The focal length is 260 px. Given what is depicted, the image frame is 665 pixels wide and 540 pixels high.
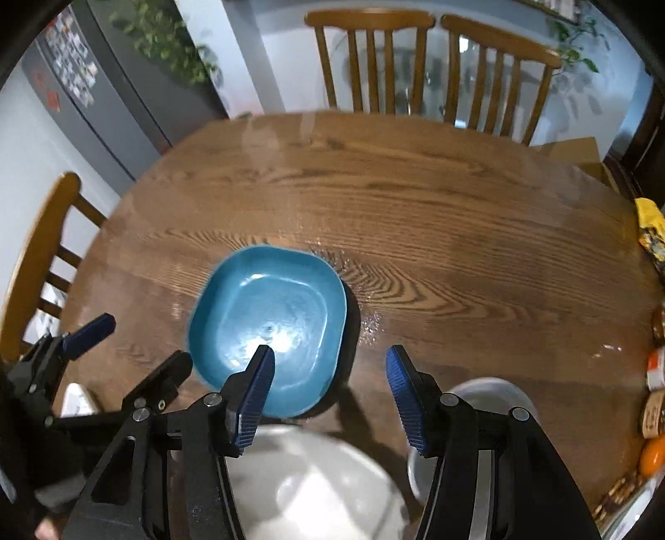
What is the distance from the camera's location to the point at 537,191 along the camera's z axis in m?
0.211

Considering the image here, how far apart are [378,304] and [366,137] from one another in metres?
0.217

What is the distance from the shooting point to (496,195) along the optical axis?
0.218 metres

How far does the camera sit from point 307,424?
0.171 m

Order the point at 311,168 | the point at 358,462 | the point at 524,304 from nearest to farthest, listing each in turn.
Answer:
1. the point at 358,462
2. the point at 524,304
3. the point at 311,168

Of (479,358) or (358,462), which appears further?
(479,358)

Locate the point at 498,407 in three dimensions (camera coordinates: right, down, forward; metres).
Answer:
(0.095, 0.070, 0.109)

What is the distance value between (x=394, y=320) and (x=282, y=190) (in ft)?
0.595

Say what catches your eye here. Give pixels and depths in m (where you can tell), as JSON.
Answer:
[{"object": "grey sleeve cuff", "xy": [54, 490]}, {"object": "plate", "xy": [270, 328], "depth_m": 0.204}, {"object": "bowl", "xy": [316, 490], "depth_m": 0.146}, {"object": "table", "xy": [416, 200], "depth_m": 0.231}]

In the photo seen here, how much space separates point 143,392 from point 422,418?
123 mm

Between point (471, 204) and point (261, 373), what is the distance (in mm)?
237

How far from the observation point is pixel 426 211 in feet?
0.735

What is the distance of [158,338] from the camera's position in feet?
0.729

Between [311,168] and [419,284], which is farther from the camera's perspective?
[311,168]

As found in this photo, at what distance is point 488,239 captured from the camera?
0.201m

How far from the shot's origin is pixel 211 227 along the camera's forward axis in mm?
266

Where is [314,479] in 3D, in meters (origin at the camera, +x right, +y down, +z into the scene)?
(-0.011, 0.144, 0.148)

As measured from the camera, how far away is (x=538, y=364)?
15.1cm
